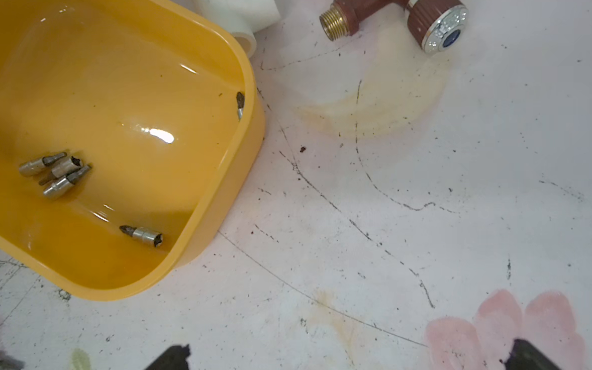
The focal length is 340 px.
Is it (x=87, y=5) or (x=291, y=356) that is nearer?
(x=291, y=356)

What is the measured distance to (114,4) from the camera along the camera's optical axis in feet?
0.874

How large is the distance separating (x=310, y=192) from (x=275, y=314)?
0.277 ft

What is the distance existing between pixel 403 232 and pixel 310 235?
67mm

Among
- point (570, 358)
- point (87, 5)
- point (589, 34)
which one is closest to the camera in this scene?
point (570, 358)

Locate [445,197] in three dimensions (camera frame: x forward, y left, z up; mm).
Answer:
(233, -109, -8)

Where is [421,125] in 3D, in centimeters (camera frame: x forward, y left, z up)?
(24.3, -9.5, 4.2)

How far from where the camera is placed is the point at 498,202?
0.738 ft

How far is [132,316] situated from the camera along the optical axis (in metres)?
0.269

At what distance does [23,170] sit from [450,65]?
334 mm

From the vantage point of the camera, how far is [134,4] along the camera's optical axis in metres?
0.243

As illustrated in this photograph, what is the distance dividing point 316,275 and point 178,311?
0.339ft

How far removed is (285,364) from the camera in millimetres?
242

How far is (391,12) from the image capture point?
258 millimetres

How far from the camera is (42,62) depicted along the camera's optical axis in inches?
12.17

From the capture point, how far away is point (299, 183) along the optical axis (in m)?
0.257

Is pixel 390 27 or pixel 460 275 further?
pixel 390 27

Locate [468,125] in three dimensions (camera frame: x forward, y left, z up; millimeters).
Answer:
(236, -129, 41)

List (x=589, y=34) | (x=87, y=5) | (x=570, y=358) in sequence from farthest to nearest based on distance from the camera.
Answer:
(x=87, y=5) → (x=589, y=34) → (x=570, y=358)

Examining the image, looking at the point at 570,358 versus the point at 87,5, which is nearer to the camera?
the point at 570,358

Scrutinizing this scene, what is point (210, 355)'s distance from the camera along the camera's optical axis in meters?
0.254

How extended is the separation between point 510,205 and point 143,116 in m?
0.286

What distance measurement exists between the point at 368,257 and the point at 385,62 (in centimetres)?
14.0
